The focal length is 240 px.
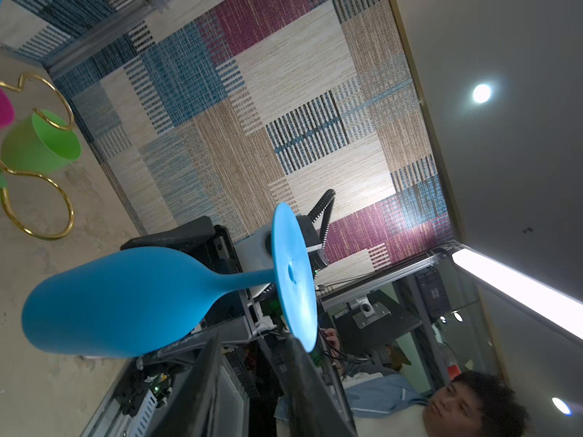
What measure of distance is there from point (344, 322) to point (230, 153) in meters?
0.714

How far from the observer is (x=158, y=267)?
5.58 inches

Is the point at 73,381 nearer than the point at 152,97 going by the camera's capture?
Yes

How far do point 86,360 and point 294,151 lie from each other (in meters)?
0.699

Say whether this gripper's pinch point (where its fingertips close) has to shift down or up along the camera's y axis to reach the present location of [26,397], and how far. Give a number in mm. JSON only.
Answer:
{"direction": "down", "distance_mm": 205}

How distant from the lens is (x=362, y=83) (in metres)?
0.744

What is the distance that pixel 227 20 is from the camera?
2.169ft

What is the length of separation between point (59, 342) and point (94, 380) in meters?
0.432

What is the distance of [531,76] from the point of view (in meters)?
1.579

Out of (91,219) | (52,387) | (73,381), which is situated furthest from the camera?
(91,219)

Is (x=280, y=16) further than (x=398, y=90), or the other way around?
(x=398, y=90)

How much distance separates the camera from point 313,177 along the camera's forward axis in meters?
0.801

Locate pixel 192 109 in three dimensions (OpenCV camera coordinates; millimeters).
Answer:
(-307, -316, 708)

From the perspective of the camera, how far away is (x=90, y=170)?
1.990ft

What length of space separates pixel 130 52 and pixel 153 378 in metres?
0.834

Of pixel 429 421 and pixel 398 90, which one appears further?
pixel 429 421

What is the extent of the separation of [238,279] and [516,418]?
1.280 m

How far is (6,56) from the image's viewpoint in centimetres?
48.5

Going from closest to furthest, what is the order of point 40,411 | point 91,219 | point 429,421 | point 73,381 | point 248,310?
point 248,310
point 40,411
point 73,381
point 91,219
point 429,421

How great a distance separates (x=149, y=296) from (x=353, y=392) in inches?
52.65

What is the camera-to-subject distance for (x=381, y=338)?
2.545 ft

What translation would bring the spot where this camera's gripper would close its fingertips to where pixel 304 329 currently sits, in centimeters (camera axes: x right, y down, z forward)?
(2.1, 0.6, 3.9)

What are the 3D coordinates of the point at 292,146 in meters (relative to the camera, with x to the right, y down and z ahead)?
(-0.003, -0.212, 0.769)

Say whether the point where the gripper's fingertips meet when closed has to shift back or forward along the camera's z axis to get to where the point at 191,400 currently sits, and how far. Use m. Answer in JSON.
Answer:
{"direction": "back", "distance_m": 0.031}

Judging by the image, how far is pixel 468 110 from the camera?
2019 millimetres

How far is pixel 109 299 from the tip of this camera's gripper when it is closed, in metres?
0.098

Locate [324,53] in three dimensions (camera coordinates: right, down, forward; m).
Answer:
(0.088, -0.444, 0.712)
